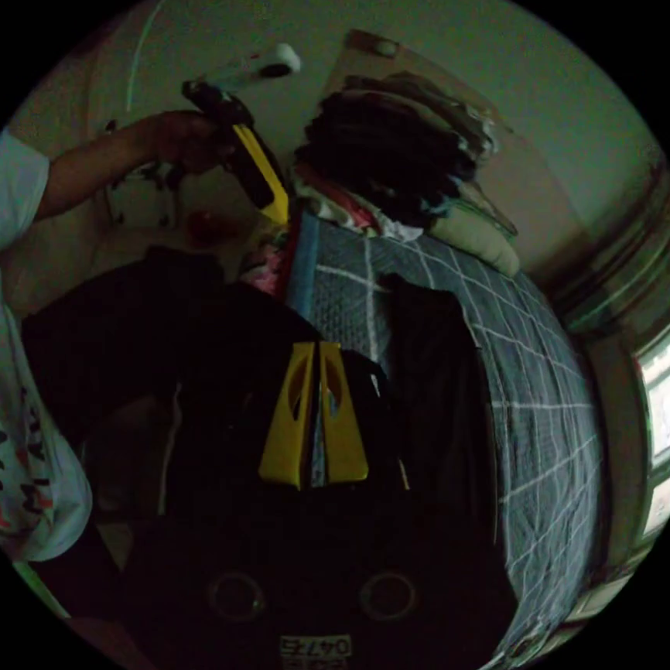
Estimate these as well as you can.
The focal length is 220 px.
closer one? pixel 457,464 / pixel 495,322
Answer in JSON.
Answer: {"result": "pixel 457,464"}
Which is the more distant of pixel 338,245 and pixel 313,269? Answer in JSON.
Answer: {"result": "pixel 338,245"}
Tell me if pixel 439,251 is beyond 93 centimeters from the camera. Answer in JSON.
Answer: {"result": false}
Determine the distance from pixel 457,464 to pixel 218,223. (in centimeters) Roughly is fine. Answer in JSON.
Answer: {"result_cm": 154}
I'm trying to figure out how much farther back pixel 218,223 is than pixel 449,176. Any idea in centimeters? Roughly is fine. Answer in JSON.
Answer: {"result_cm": 71}
